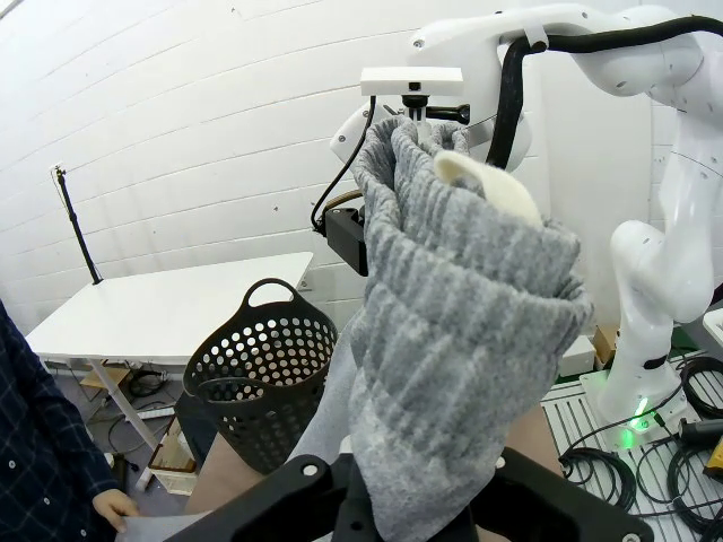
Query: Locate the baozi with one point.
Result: I can't see the baozi here.
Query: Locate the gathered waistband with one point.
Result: (452, 326)
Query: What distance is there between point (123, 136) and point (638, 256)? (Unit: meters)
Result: ~1.98 meters
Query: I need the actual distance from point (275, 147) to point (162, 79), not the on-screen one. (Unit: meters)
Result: ~0.62 meters
